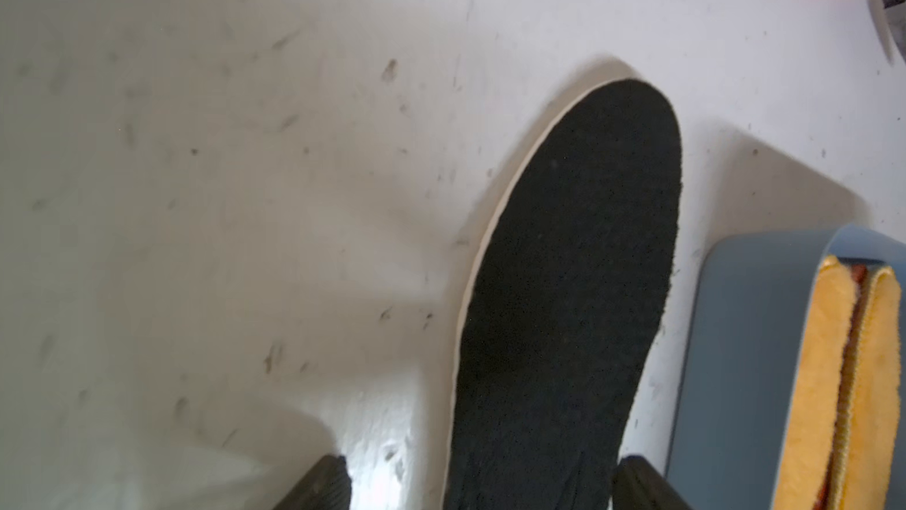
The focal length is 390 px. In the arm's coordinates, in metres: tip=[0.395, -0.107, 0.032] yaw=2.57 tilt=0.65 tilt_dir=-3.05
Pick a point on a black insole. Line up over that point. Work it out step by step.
Black insole: pixel (567, 272)
Where the gripper would land: (451, 439)
Offset right in the image ≈ 0.039 m
Offset up in the image ≈ 0.043 m
Image right, in the arm's axes = (cos(yaw), sin(yaw)) = (cos(2.57), sin(2.57)) = (-0.841, 0.541)
Image up, in the arm's axes = (-sin(yaw), cos(yaw)) = (-0.541, -0.841)
Move = offset right × image right + offset up × image up = 0.039 × (-0.841, 0.541) + 0.043 × (-0.541, -0.841) = (-0.056, -0.015) m
New position = tip + move = (0.395, -0.107) + (-0.056, -0.015) = (0.339, -0.122) m
Distance to move = √((-0.056)² + (-0.015)²) = 0.058 m
Lined up already (within 0.02 m)? 0.058 ≥ 0.02, so no
